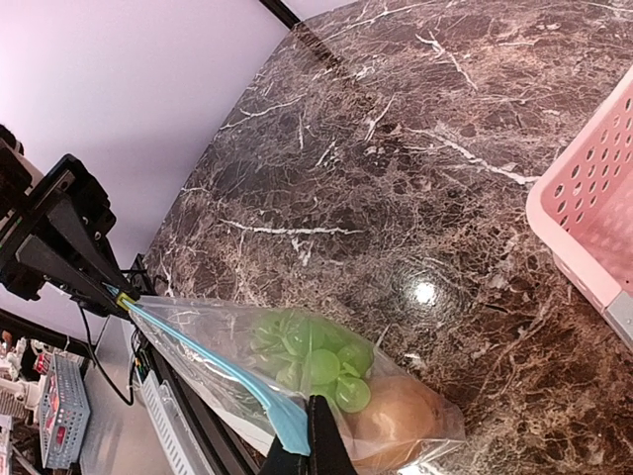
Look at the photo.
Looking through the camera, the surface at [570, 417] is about 5.4in away.
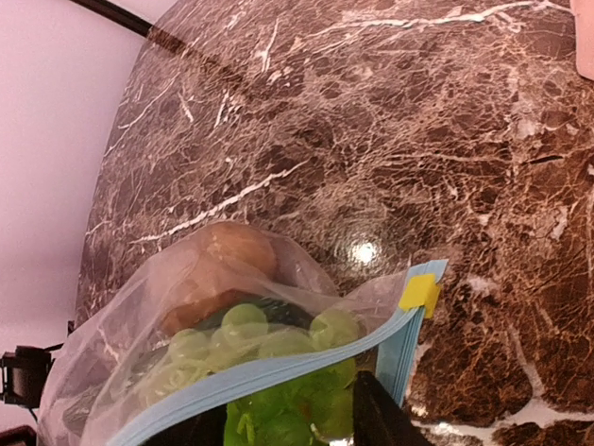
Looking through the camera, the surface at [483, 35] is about 5.8in away.
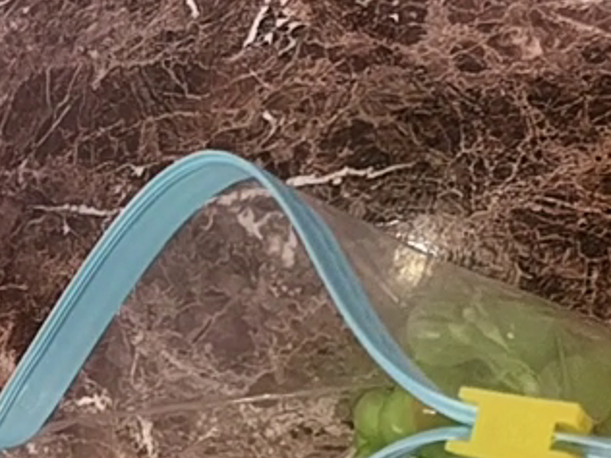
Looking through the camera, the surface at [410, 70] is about 11.5in away.
